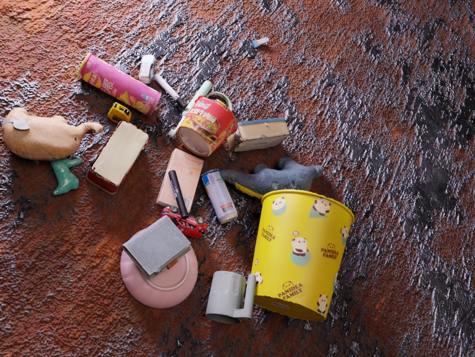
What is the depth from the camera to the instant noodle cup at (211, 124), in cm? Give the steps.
Opposite edges: (182, 143), (229, 100)
True span parallel to the image plane ≈ 16.7 cm
Span in pixels = √((229 − 182)² + (143 − 100)²) = 64 px
Focal length ≈ 450 px
Depth = focal length × true span ÷ span in pixels = 450 × 16.7 ÷ 64 = 117.4 cm
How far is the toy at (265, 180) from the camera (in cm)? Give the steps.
Opposite edges: (225, 181), (322, 166)
True span parallel to the image plane ≈ 27.1 cm
Span in pixels = √((322 − 225)² + (181 − 166)²) = 98 px
Depth = focal length × true span ÷ span in pixels = 450 × 27.1 ÷ 98 = 124.4 cm
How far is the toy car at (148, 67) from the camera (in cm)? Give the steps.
Opposite edges: (149, 54), (145, 83)
True span parallel to the image plane ≈ 8.1 cm
Span in pixels = √((149 − 145)² + (83 − 54)²) = 29 px
Depth = focal length × true span ÷ span in pixels = 450 × 8.1 ÷ 29 = 125.7 cm
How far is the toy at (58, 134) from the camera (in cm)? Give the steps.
Opposite edges: (8, 113), (101, 132)
True span parallel to the image plane ≈ 21.9 cm
Span in pixels = √((101 − 8)² + (132 − 113)²) = 95 px
Depth = focal length × true span ÷ span in pixels = 450 × 21.9 ÷ 95 = 103.7 cm
